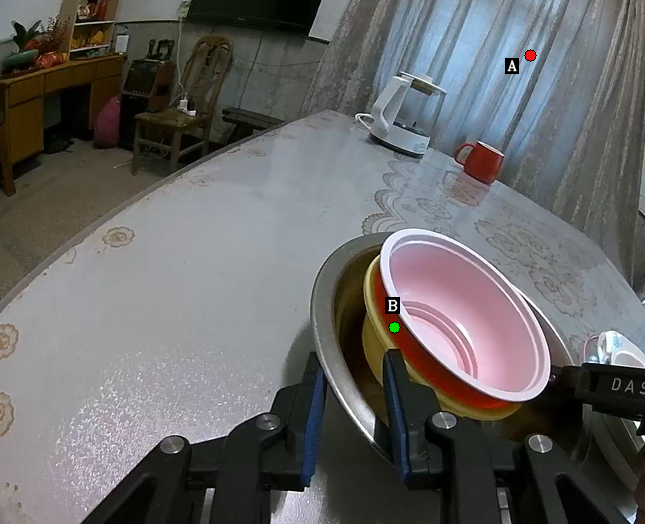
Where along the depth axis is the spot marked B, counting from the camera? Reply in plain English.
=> Maybe 0.125 m.
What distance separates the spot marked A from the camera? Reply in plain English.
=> The camera is 1.244 m from the spot marked A.
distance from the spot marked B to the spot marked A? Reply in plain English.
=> Around 2.016 m, point to point.
